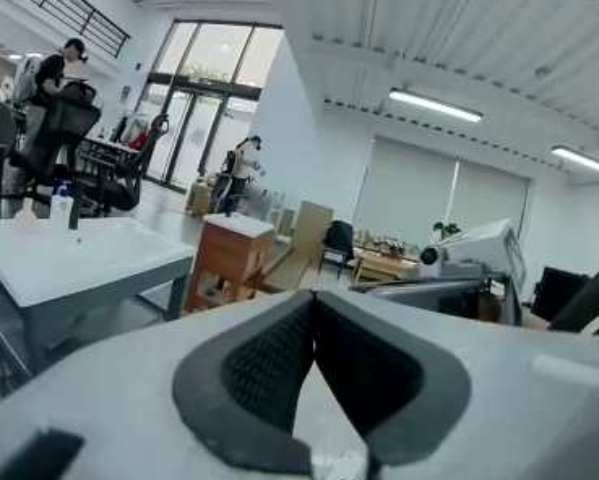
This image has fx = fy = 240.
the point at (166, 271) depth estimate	0.89 meters
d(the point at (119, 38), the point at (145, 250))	7.54 meters
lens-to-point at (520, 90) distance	1.82 meters
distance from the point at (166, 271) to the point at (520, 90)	3.62 meters
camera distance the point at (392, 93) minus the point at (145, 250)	1.53 meters
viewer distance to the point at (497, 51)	1.42 meters
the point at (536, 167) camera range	3.75 meters
